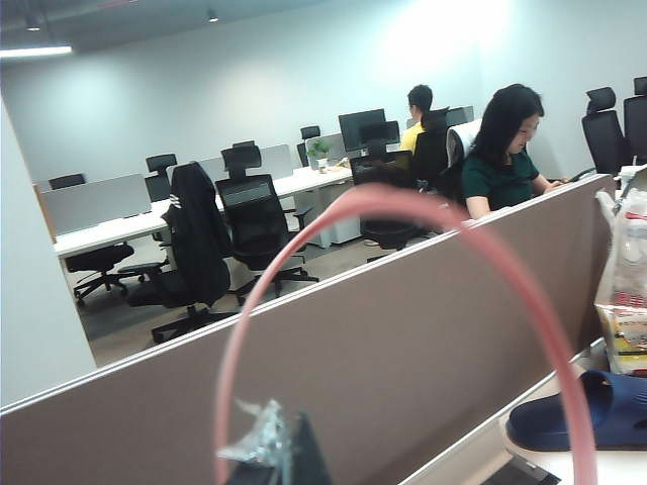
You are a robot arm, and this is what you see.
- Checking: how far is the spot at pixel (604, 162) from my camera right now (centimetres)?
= 328.6
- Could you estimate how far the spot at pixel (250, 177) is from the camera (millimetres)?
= 3384
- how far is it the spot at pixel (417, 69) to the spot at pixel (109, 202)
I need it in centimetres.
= 386.3
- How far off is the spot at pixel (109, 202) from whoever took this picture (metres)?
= 3.906
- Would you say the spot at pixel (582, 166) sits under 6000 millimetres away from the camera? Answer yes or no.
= yes
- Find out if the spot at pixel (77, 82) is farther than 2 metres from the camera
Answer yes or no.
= yes
